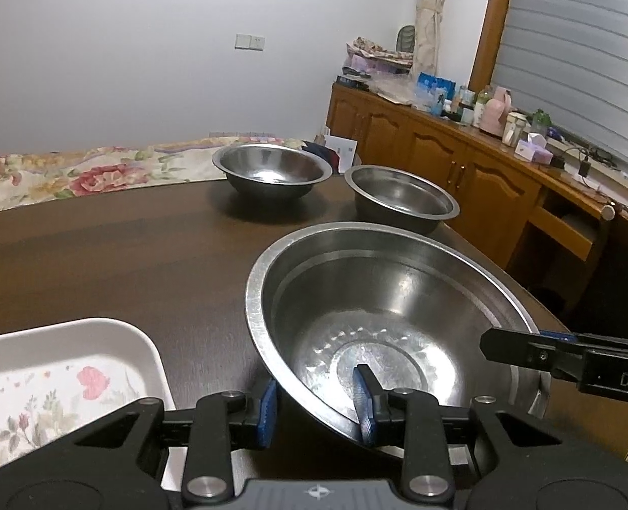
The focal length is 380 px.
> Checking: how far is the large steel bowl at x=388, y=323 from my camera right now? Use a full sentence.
The camera is separated from the large steel bowl at x=388, y=323 by 25.2 centimeters.
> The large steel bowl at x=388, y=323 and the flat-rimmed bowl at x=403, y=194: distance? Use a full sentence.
A straight line from the large steel bowl at x=388, y=323 to the flat-rimmed bowl at x=403, y=194 would be 23.9 centimeters long.
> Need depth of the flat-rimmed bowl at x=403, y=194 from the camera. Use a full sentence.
Seen from the camera, the flat-rimmed bowl at x=403, y=194 lies at a depth of 44.9 centimeters.
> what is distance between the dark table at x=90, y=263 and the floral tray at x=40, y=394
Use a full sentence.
Measured point to point, the dark table at x=90, y=263 and the floral tray at x=40, y=394 are 14.4 centimeters apart.
